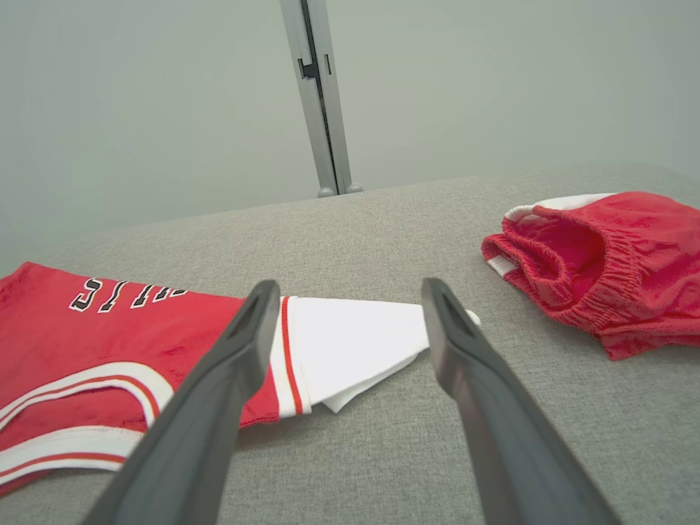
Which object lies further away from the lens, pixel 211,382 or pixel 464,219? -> pixel 464,219
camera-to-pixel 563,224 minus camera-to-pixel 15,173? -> about -54.6 cm
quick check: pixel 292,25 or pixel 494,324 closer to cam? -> pixel 494,324
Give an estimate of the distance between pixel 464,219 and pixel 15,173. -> about 100.2 cm
